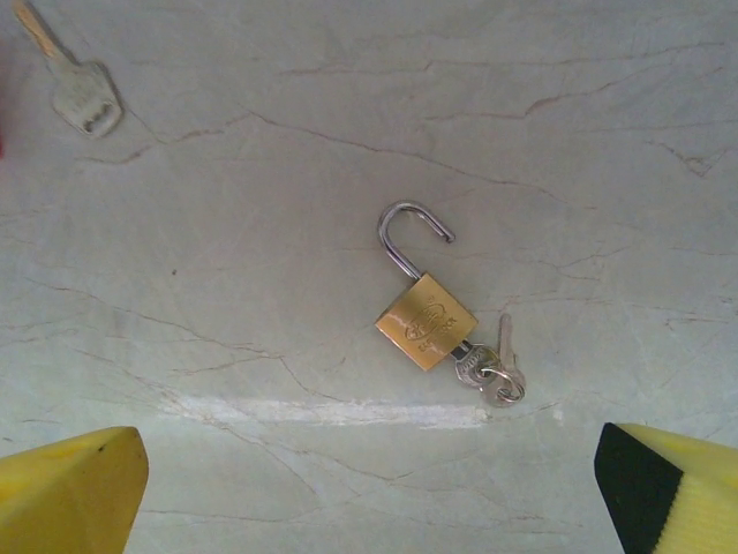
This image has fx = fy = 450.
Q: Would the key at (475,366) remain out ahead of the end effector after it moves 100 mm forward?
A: no
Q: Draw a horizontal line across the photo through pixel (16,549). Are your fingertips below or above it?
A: above
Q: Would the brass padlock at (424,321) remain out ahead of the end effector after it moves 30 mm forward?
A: yes
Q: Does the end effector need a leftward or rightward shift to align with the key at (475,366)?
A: right
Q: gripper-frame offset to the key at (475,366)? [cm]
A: 3.7 cm right; 2.5 cm down; 6.1 cm forward
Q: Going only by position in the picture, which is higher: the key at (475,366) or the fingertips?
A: the key at (475,366)
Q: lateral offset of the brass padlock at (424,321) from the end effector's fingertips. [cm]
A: 1.8 cm right
